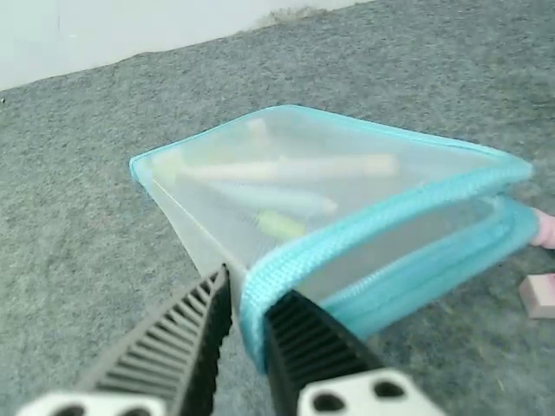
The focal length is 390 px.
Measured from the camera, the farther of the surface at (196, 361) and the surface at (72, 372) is the surface at (72, 372).
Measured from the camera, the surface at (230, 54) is 39.3 cm away.
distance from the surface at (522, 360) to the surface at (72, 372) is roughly 21.8 cm
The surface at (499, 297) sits 19.0 cm from the camera.
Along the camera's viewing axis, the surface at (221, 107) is 33.7 cm out.
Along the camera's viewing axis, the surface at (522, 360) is 17.1 cm out.
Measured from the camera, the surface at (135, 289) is 23.2 cm away.
